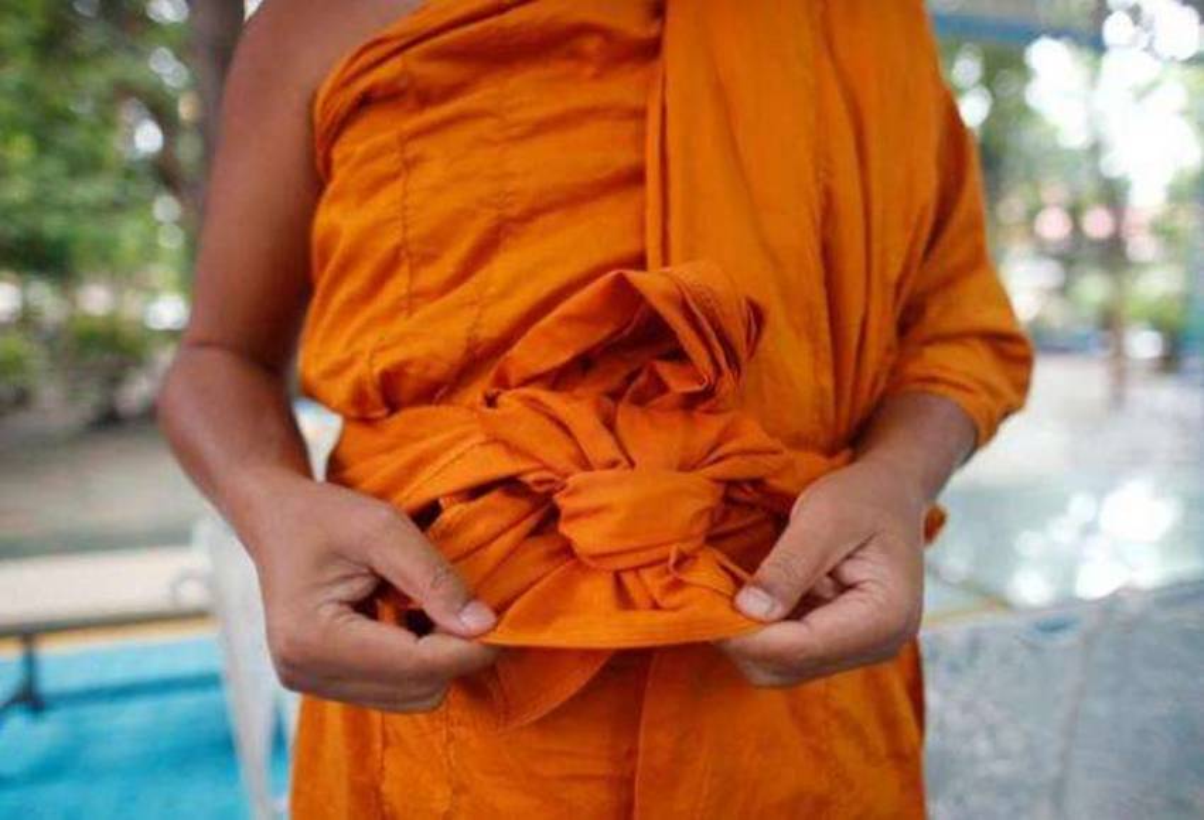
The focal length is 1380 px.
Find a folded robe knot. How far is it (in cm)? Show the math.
Position in the image: (602, 465)
Edges: (427, 533), (843, 453)
Apparent size = sqrt((843 - 427)^2 + (533 - 453)^2) = 424 px
Real size ≈ 23.0 cm
Depth = focal length * real size / apparent size = 1380 * 23.0 / 424 = 74.9 cm
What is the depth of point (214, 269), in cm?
87.0
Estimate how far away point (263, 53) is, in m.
0.84
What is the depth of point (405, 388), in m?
0.80
